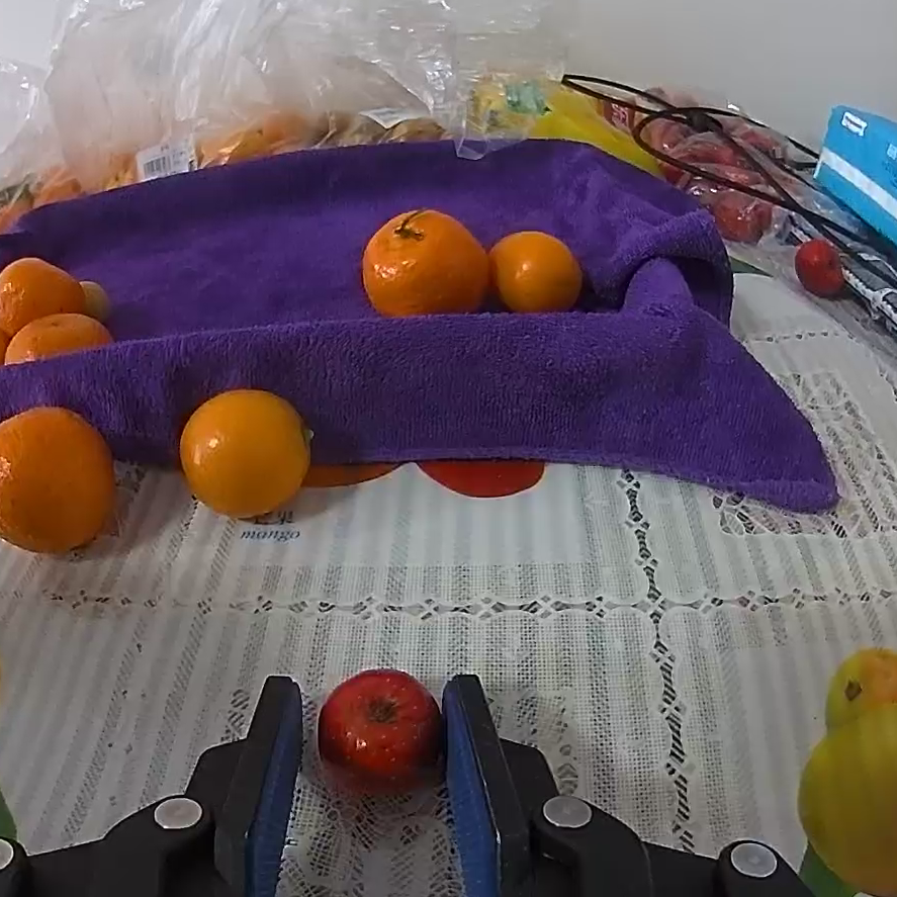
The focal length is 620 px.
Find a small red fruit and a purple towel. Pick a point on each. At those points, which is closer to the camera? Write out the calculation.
Small red fruit: pixel (380, 732), depth ≈ 10.6 cm
Purple towel: pixel (461, 376), depth ≈ 15.9 cm
Compare the depths: 10.6 < 15.9
Closer to the camera: small red fruit
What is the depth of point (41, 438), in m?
0.150
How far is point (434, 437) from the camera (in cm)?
16.9
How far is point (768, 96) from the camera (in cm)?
33.9
